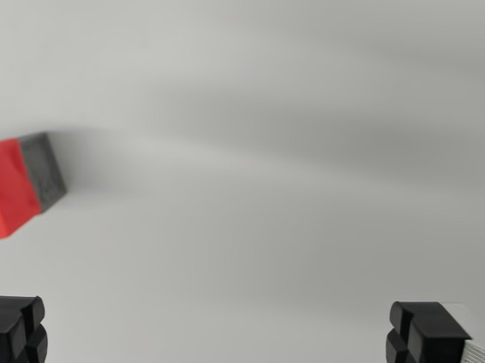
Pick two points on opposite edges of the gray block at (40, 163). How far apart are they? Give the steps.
Physical size ≈ 5.4 cm
Endpoints: (31, 134), (54, 203)
Size in the image = √((54 − 31)² + (203 − 134)²) = 73 px
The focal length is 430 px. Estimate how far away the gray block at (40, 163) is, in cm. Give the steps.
Depth = focal length × physical size / size in the image = 430 × 5.4 / 73 = 31.8 cm
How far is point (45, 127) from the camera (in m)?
0.348
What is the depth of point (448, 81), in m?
0.342
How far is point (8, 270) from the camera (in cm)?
38.1
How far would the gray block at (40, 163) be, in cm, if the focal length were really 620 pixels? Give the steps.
Depth = focal length × physical size / size in the image = 620 × 5.4 / 73 = 45.9 cm
